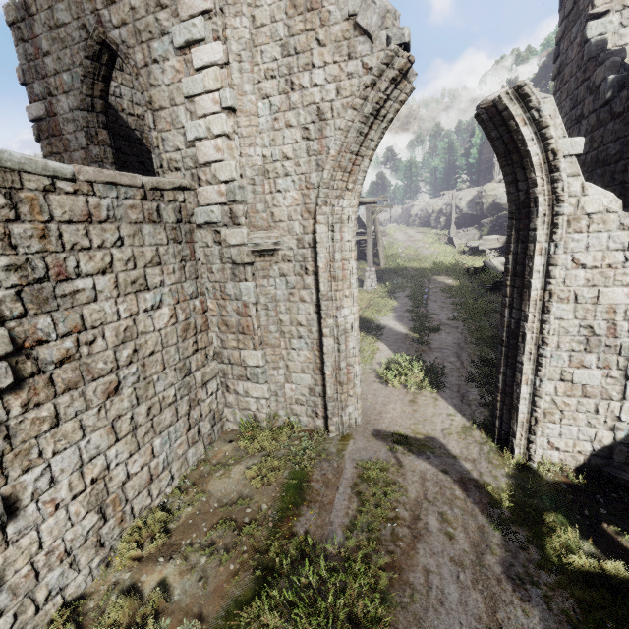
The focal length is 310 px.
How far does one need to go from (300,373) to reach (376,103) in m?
5.84

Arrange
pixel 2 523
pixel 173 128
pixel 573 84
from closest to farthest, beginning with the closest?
pixel 2 523 < pixel 173 128 < pixel 573 84

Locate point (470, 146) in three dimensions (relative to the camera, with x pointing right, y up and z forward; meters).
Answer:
(24.69, 26.56, 49.84)

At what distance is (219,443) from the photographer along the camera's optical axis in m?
7.96

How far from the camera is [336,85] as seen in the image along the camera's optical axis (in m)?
5.86

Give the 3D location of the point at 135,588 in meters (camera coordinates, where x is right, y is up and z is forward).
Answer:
(-2.88, -4.40, 5.06)

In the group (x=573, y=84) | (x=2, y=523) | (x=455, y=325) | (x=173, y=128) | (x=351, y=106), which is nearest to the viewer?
(x=2, y=523)

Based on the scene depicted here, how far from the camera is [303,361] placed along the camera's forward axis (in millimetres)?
7629

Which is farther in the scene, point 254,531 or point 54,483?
point 254,531

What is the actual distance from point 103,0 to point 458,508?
40.1ft

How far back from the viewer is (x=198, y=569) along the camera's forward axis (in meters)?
5.22

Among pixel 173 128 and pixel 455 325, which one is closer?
pixel 173 128

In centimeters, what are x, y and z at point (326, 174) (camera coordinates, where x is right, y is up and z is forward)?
(24, 272, 611)

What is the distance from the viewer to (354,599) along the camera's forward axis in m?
4.49

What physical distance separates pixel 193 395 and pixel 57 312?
3.40 metres

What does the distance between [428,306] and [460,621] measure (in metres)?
12.2

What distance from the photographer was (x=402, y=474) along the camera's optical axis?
639cm

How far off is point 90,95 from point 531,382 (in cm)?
1138

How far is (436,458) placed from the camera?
6660mm

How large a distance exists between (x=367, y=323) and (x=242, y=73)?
33.0 ft

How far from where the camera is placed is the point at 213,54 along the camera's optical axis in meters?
5.98

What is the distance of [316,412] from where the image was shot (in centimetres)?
788

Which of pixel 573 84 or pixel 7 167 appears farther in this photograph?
pixel 573 84
